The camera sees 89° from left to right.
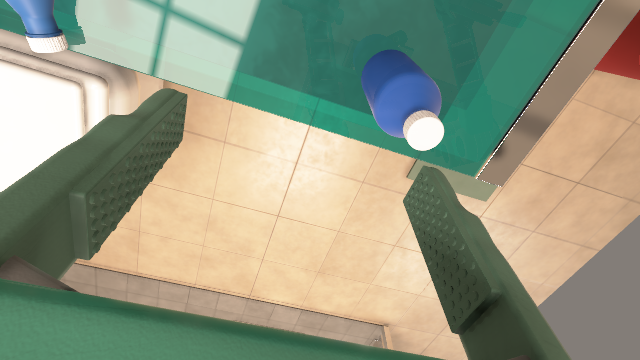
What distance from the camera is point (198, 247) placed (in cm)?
183.9

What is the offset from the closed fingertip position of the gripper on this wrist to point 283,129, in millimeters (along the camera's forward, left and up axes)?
(1310, 156, 213)

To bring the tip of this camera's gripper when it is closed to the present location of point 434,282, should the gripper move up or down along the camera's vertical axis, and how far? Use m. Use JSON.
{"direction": "down", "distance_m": 0.049}

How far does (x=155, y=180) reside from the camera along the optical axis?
159.4cm

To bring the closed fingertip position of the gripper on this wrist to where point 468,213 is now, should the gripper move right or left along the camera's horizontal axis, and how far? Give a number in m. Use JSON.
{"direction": "right", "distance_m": 0.062}

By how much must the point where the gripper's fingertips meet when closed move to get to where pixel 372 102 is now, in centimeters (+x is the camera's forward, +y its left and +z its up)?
(19.8, -6.1, 7.0)

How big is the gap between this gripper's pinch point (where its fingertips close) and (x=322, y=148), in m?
1.370

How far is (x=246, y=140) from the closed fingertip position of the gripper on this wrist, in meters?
1.387

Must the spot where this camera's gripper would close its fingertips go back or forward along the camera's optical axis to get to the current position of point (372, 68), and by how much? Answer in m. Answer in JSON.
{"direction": "forward", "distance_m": 0.239}

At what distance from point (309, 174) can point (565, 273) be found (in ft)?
5.591

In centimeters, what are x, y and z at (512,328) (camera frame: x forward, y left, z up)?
(8.6, -5.0, -3.9)

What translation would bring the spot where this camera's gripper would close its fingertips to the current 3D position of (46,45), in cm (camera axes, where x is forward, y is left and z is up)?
(23.0, 30.8, 14.2)

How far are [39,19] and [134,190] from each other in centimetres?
40.8

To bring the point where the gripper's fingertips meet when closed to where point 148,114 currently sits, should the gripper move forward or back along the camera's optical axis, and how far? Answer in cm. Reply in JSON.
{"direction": "back", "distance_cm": 3.8}

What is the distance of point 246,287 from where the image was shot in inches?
79.80

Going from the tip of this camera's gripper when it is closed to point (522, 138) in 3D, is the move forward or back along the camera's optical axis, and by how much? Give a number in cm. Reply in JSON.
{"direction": "forward", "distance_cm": 33.3}

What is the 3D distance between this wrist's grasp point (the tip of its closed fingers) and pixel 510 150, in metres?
0.451

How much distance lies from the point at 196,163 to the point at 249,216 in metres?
0.386

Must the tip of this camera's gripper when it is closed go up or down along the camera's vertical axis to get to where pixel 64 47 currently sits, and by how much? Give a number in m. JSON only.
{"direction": "up", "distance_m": 0.146}

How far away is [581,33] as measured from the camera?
1.318 feet
